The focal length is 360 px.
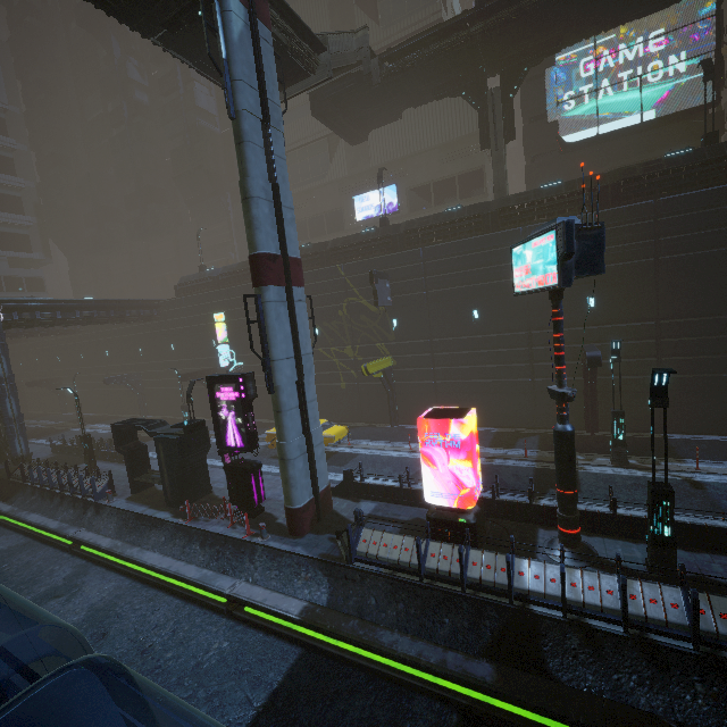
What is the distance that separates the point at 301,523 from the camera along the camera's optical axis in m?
13.2

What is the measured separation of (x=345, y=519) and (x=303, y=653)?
484 centimetres

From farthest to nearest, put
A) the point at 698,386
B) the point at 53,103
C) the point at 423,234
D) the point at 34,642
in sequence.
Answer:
1. the point at 53,103
2. the point at 423,234
3. the point at 698,386
4. the point at 34,642

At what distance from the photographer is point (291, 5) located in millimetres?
41562

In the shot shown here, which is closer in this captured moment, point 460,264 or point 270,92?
point 270,92

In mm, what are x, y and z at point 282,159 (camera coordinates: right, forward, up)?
(-2955, 13227, 7419)

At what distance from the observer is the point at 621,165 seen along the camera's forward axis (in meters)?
27.6

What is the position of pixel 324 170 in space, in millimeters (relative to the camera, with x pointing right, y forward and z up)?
(-4686, 43469, 23025)

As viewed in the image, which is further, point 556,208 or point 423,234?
point 423,234

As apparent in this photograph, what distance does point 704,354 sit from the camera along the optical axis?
18.0m

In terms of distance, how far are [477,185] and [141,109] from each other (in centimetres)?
5002

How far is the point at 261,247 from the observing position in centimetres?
1214

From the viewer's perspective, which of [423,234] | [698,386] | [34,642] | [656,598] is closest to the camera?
[656,598]

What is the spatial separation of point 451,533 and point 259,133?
1449 cm

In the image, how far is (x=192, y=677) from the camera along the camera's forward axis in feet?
31.0

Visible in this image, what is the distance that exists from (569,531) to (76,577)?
1802 cm

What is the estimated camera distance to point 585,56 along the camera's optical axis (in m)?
26.4

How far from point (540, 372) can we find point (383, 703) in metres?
18.0

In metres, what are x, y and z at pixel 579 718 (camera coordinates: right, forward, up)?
(4.12, 6.91, -6.75)

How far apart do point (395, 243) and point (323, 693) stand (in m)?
23.0

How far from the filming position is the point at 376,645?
352 inches

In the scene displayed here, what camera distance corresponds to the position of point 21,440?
26.8 meters

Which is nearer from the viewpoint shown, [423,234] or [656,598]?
[656,598]
